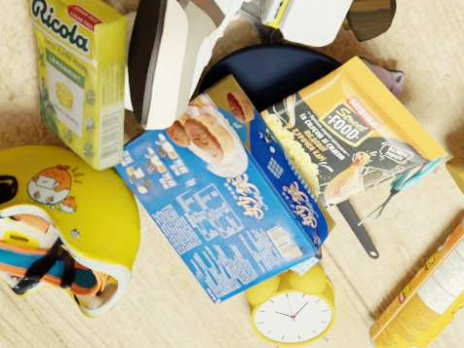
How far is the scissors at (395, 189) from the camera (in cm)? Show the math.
Opposite edges: (359, 224), (439, 157)
Real size across the view ≈ 12.0 cm
Size in pixels = √((439 − 359)² + (224 − 157)²) = 104 px
Focal length ≈ 890 px
Depth = focal length × real size ÷ size in pixels = 890 × 12.0 ÷ 104 = 102.7 cm
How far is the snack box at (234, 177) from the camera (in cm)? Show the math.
Opposite edges: (190, 101), (303, 270)
Real size across the view ≈ 22.0 cm
Size in pixels = √((303 − 190)² + (270 − 101)²) = 203 px
Depth = focal length × real size ÷ size in pixels = 890 × 22.0 ÷ 203 = 96.5 cm
